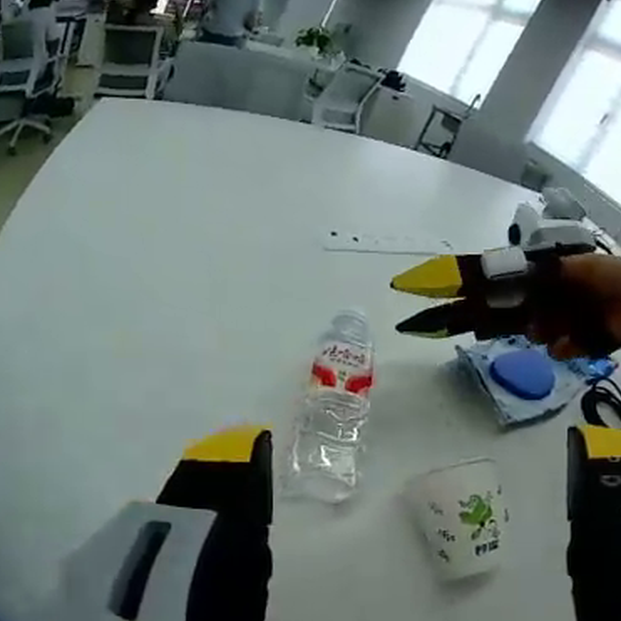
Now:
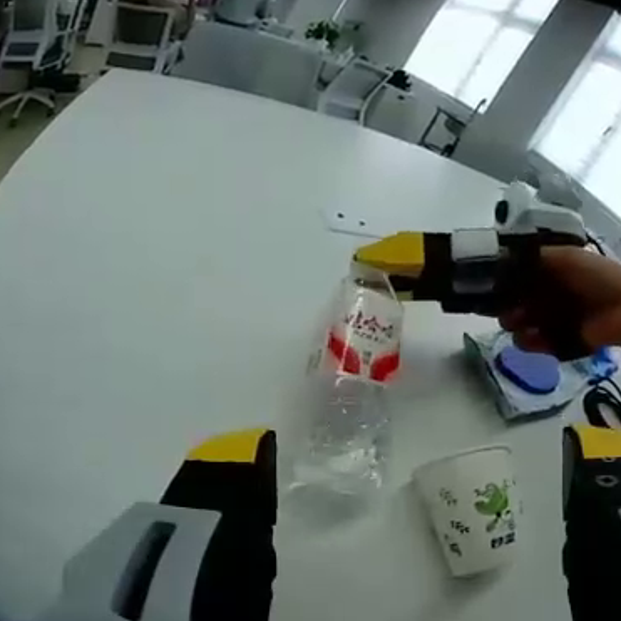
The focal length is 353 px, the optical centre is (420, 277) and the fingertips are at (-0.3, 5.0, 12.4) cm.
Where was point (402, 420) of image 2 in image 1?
[395, 434]
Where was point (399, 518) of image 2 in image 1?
[391, 524]
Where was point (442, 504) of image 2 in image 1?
[430, 514]
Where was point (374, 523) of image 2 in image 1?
[368, 530]
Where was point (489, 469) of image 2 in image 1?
[473, 481]
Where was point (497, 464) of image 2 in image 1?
[482, 476]
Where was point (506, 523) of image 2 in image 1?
[489, 531]
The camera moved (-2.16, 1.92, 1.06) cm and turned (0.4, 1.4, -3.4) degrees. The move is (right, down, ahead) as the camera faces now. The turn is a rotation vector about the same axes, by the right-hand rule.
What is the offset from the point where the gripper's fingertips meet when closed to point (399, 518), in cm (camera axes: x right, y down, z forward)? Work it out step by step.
Same point in image 1: (391, 524)
Lens distortion: too large to triangulate
Depth by eye ~ 19.9 cm
Right of the camera ~ -1.4 cm
Down from the camera ~ 16.3 cm
From the fingertips = (right, down, depth) - fingertips = (-1.4, 16.3, 19.9) - (-0.3, 5.0, 12.4) = (-1.1, 11.3, 7.5) cm
Between the fingers? no
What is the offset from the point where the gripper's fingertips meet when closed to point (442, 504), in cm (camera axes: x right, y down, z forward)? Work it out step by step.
Same point in image 1: (430, 514)
Lens distortion: too large to triangulate
Depth by eye ~ 18.7 cm
Right of the camera ~ 1.4 cm
Down from the camera ~ 14.1 cm
From the fingertips = (right, down, depth) - fingertips = (1.4, 14.1, 18.7) - (-0.3, 5.0, 12.4) = (1.7, 9.1, 6.3) cm
Between the fingers? no
